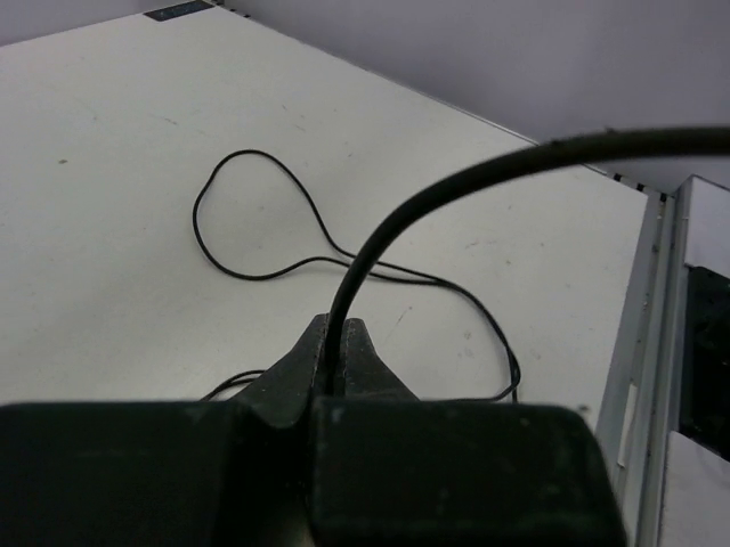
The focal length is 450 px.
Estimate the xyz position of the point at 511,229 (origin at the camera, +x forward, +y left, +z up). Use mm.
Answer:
(435, -151, 47)

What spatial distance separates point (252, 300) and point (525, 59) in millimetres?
482

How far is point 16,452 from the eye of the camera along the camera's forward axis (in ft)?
0.106

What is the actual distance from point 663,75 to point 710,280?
253 mm

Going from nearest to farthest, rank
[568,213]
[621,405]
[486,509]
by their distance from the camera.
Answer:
[486,509] → [621,405] → [568,213]

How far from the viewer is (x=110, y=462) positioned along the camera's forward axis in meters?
0.032

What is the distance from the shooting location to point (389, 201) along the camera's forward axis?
0.433m

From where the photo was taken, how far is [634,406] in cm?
32.7

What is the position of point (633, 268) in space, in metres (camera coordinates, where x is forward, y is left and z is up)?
(0.432, -0.270, 0.009)

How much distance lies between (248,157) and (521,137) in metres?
0.359

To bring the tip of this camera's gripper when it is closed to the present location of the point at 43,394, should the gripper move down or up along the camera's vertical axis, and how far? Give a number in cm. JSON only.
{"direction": "down", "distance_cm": 5.2}

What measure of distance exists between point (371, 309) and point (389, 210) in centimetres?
12.2

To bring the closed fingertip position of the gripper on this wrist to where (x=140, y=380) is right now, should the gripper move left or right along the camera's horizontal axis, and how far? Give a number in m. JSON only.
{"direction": "left", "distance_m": 0.128}

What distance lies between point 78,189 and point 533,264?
402mm

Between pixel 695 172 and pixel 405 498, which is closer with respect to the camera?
pixel 405 498

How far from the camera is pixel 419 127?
0.537 meters

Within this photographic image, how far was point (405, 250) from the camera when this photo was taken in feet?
1.286

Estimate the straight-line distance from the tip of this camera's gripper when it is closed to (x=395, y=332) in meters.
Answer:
0.187

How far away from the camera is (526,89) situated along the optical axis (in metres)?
0.591

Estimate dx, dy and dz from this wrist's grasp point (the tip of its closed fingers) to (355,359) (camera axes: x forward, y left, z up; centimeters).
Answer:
(-4.5, -0.5, -0.2)

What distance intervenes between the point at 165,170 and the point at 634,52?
1.751 feet

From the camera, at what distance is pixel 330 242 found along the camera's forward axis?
0.382 metres

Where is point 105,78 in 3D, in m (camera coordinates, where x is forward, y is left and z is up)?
(0.491, 0.278, 0.222)

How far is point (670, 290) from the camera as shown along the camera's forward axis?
16.59 inches

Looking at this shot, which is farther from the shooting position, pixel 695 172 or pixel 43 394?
pixel 695 172

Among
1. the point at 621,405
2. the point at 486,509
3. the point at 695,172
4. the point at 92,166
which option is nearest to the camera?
the point at 486,509

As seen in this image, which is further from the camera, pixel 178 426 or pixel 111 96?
pixel 111 96
